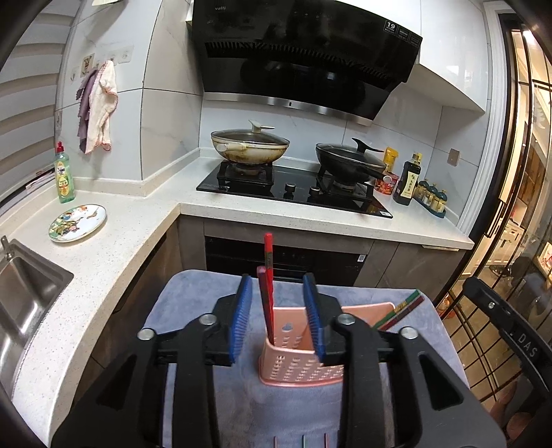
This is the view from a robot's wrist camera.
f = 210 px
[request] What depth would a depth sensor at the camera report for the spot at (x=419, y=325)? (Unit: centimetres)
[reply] Looks like 38.5 centimetres.
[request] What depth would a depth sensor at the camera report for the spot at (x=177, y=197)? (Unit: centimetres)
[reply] Looks like 63.9 centimetres.
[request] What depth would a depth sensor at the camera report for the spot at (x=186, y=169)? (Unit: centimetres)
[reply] Looks like 90.1 centimetres.
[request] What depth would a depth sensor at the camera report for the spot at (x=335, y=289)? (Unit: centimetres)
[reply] Looks like 48.0 centimetres.
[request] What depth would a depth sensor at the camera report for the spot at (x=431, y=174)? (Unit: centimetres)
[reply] Looks like 110.8 centimetres.
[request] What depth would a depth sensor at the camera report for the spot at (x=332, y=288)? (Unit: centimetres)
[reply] Looks like 48.3 centimetres.
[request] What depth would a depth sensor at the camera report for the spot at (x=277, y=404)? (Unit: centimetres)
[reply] Approximately 23.9 centimetres.
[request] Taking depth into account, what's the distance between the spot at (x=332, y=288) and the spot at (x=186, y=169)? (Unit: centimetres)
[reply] ~80.5 centimetres
